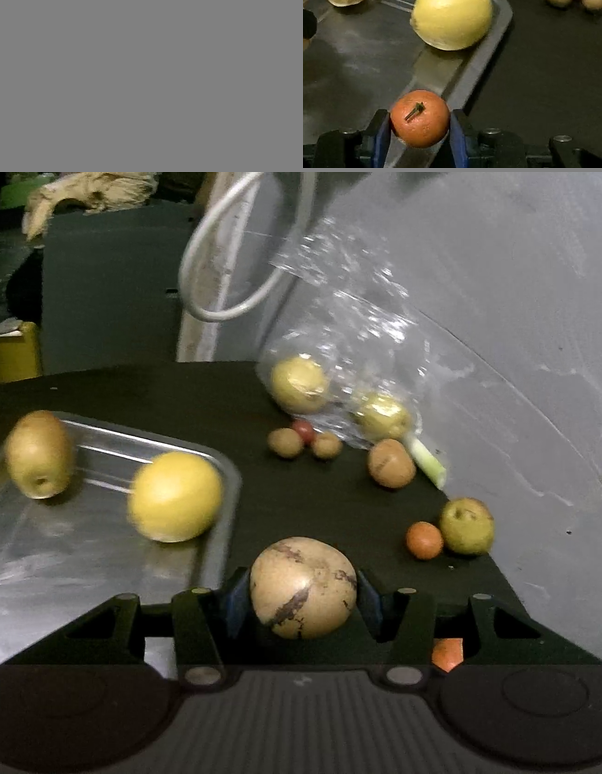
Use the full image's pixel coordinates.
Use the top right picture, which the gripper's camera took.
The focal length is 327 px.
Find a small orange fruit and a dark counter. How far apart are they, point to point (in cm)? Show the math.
Small orange fruit: at (419, 117), depth ≈ 13.5 cm
Dark counter: at (569, 87), depth ≈ 23.3 cm
Gap across the image ≈ 11.6 cm
Depth gap = 23.3 − 13.5 = 9.8 cm
Total distance = √(gap across the image² + depth gap²) = √(11.6² + 9.8²) = 15.2 cm
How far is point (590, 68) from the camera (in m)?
0.25
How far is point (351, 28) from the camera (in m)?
0.28
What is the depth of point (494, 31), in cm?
25.8
